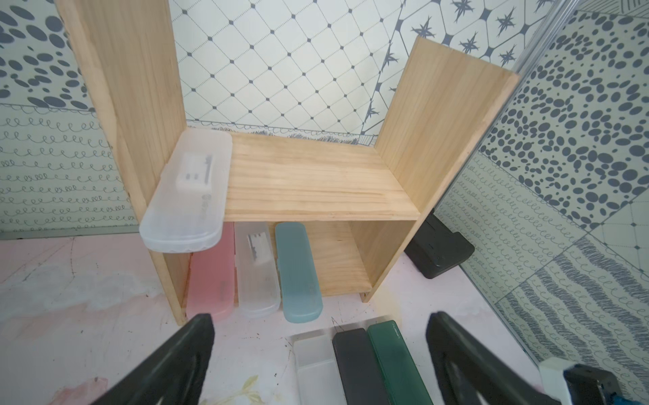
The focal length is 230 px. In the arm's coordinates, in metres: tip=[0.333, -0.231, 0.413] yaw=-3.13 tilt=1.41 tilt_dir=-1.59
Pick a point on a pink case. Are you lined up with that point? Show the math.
Pink case: pixel (210, 280)
Going straight down, the gripper lands: below the image
Gap right in the image ≈ -0.145 m
Gap up in the image ≈ 0.202 m
Image right, in the arm's axes = (cos(yaw), sin(yaw)) = (cos(-3.13), sin(-3.13)) = (-1.000, -0.012)
Image up, in the arm's axes = (-sin(yaw), cos(yaw)) = (0.012, -1.000)
Move = gap right × image right + gap up × image up = -0.145 × (-1.000, -0.012) + 0.202 × (0.012, -1.000) = (0.147, -0.200) m
New position = tip + move = (0.333, -0.231) + (0.147, -0.200) = (0.480, -0.431) m
Length of the move = √(0.147² + (-0.200)²) = 0.248 m
Lined up (within 0.02 m)? 0.248 ≥ 0.02, so no
